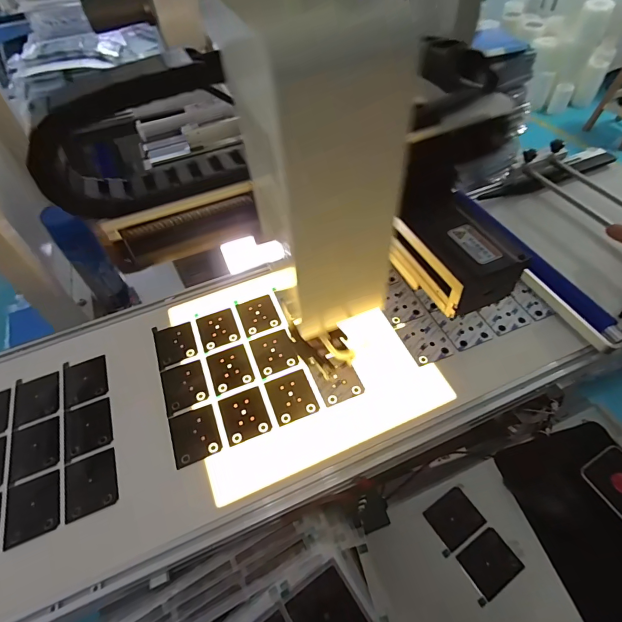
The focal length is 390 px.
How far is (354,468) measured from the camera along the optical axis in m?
0.43

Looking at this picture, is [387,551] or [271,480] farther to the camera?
[387,551]

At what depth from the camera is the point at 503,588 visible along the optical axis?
1.551 feet

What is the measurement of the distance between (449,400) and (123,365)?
0.43 meters

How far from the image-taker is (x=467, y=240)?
0.43 metres

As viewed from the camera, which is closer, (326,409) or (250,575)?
(250,575)

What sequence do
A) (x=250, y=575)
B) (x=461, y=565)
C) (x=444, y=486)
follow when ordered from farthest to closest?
1. (x=444, y=486)
2. (x=461, y=565)
3. (x=250, y=575)

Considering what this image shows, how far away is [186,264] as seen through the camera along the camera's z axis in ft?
2.28

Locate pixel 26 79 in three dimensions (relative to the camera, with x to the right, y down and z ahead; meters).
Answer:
(-0.811, -0.660, 1.105)

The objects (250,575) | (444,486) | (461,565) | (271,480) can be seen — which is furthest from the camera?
(444,486)

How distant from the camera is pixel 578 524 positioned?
50.7 cm

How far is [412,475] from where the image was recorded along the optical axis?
55.8 centimetres

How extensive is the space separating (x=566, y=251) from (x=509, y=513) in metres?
0.40

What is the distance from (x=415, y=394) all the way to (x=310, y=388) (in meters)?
0.13

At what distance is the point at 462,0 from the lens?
1.775 feet

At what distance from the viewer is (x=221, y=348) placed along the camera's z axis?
0.53 m

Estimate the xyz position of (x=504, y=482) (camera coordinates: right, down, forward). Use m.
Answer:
(0.274, 0.242, 0.548)

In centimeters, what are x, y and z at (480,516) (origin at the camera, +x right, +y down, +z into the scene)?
(22.9, 27.7, 52.3)

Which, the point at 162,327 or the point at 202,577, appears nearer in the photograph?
the point at 202,577

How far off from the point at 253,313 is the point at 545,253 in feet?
1.56

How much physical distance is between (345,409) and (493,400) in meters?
0.18

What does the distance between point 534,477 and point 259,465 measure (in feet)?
1.28

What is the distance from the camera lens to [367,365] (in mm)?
497
